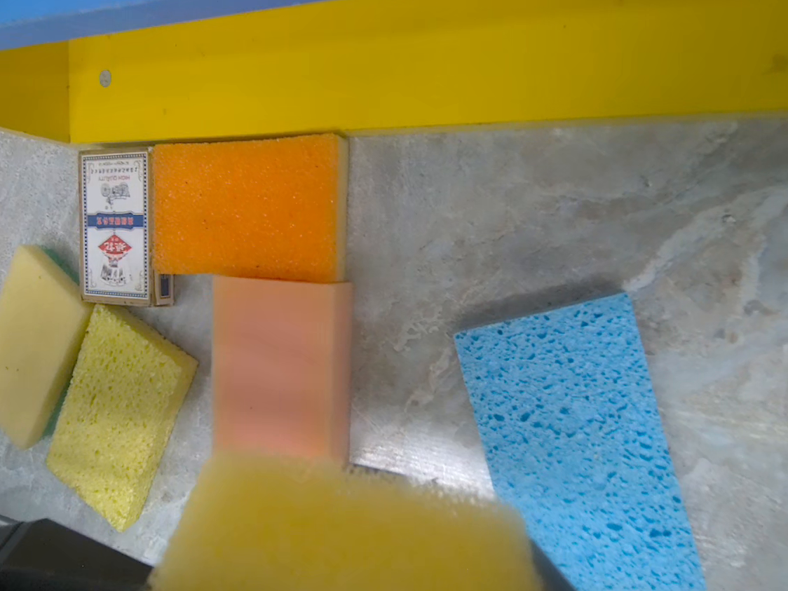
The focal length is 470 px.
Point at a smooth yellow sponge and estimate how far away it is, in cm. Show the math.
Pixel: (27, 343)
Edges: (0, 428), (60, 267)
Span in pixels = √((60 - 0)² + (428 - 267)²) = 172 px
True span ≈ 12.0 cm
Distance from the camera = focal length · true span / span in pixels = 470 · 12.0 / 172 = 32.8 cm
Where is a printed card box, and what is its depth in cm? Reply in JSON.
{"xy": [115, 226], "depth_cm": 28.7}
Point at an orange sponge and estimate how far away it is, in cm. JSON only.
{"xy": [249, 208], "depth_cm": 25.2}
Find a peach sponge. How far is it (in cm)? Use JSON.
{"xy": [280, 368], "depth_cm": 24.2}
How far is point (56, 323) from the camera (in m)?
0.307
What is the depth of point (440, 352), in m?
0.242
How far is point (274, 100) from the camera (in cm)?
25.2
